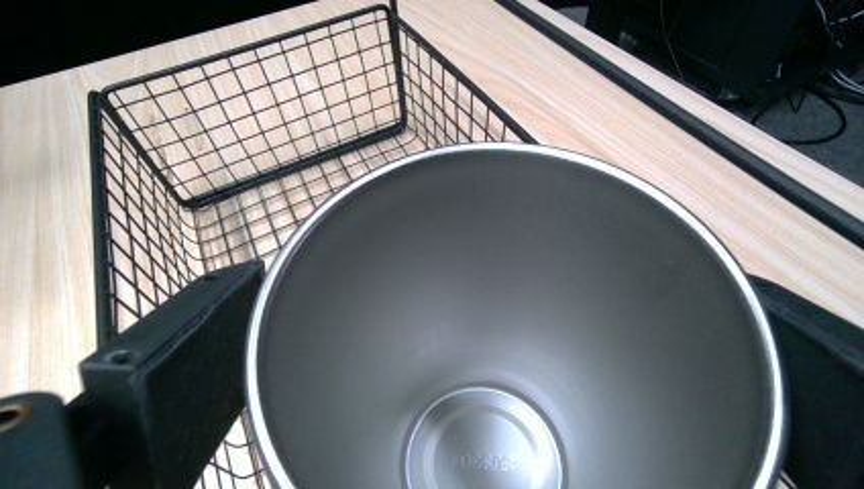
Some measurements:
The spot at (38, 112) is 0 mm above the work surface.
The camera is 181 mm above the work surface.
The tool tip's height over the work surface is 89 mm.
